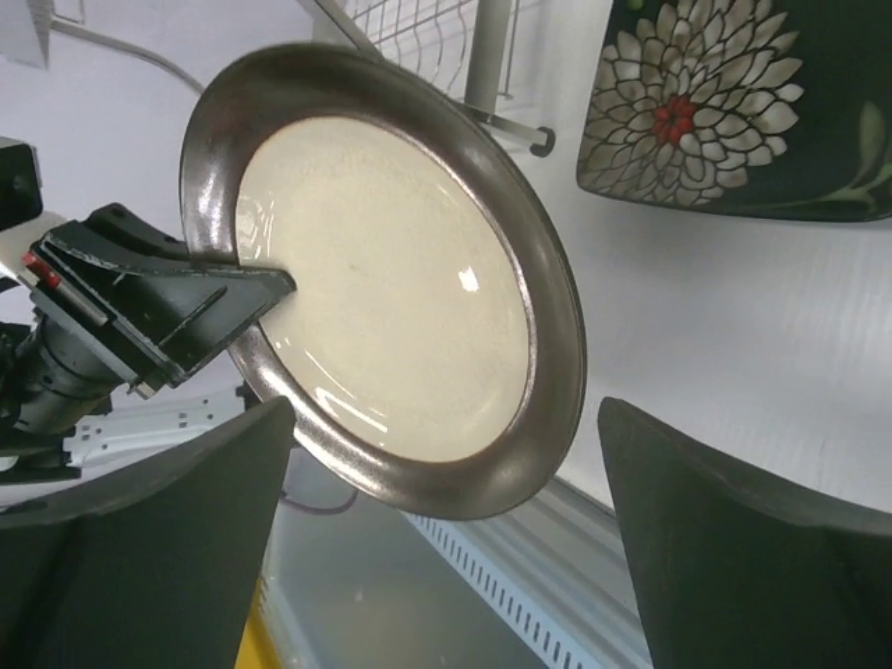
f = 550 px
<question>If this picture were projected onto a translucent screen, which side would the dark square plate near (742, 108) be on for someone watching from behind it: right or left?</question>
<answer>left</answer>
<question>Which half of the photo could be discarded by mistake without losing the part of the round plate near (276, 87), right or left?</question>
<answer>right</answer>
